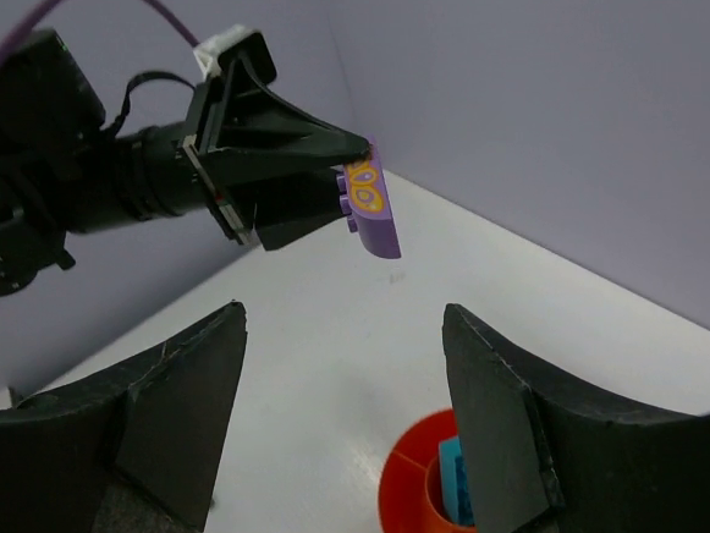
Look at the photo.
the point at (312, 518) depth estimate (inches): 19.2
3D dist the point at (312, 518) to the point at (600, 361) (inches): 13.8
distant one of the point at (110, 426), the point at (109, 104): point at (109, 104)
